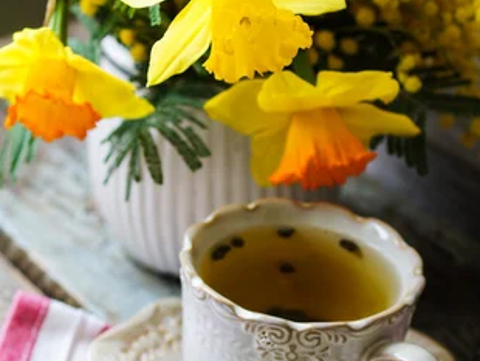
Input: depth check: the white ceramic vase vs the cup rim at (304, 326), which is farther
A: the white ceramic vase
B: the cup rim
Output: A
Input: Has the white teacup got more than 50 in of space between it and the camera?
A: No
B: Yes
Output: A
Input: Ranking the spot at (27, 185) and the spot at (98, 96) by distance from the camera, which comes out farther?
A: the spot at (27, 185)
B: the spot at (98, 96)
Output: A
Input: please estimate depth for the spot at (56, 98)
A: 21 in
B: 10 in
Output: A
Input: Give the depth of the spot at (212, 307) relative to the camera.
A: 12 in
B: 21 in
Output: B
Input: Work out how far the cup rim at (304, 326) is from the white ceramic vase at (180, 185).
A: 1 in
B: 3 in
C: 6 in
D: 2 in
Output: C
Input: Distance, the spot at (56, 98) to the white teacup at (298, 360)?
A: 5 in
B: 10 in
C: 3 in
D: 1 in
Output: A
